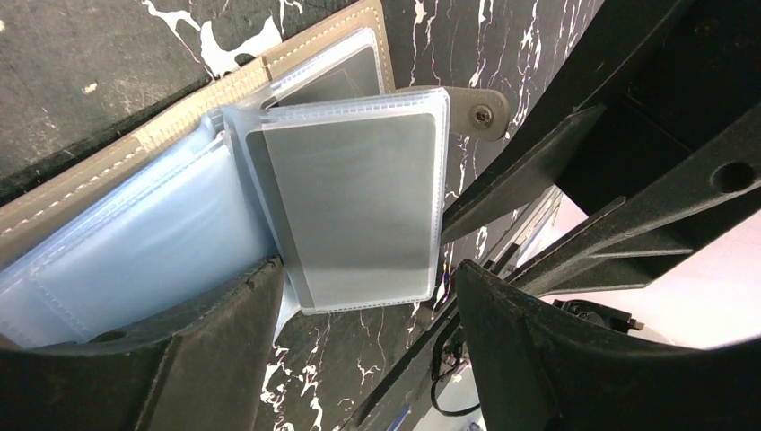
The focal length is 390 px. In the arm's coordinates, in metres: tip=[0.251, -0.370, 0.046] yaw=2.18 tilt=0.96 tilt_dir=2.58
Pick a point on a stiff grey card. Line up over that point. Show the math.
Stiff grey card: pixel (359, 216)
Going straight down, the gripper lands at: (367, 265)
Error right in the image: about -0.007 m
Error up in the image: about 0.027 m
Image right, in the arm's axes = (cos(yaw), sin(yaw)) = (cos(2.18), sin(2.18)) = (-0.572, 0.820)
Image up, in the arm's axes = (-sin(yaw), cos(yaw)) = (-0.820, -0.572)
Move = error right * image right + error up * image up = -0.007 * (-0.572, 0.820) + 0.027 * (-0.820, -0.572) = (-0.018, -0.021) m
New position = tip + move = (0.251, -0.370) + (-0.018, -0.021) = (0.233, -0.391) m
Distance to move = sqrt((-0.018)^2 + (-0.021)^2) = 0.028 m
Lined up to begin with (within 0.02 m)? 0.028 >= 0.02, so no
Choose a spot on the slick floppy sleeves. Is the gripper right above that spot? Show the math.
Slick floppy sleeves: pixel (135, 260)
Going straight down, the gripper lands at: (367, 265)
Error right in the image: about -0.067 m
Error up in the image: about 0.032 m
Image right, in the arm's axes = (cos(yaw), sin(yaw)) = (cos(2.18), sin(2.18)) = (-0.572, 0.820)
Image up, in the arm's axes = (-sin(yaw), cos(yaw)) = (-0.820, -0.572)
Move = error right * image right + error up * image up = -0.067 * (-0.572, 0.820) + 0.032 * (-0.820, -0.572) = (0.012, -0.073) m
New position = tip + move = (0.251, -0.370) + (0.012, -0.073) = (0.263, -0.443) m
Distance to move = sqrt(0.012^2 + (-0.073)^2) = 0.074 m
Lined up (within 0.02 m)? 0.074 >= 0.02, so no
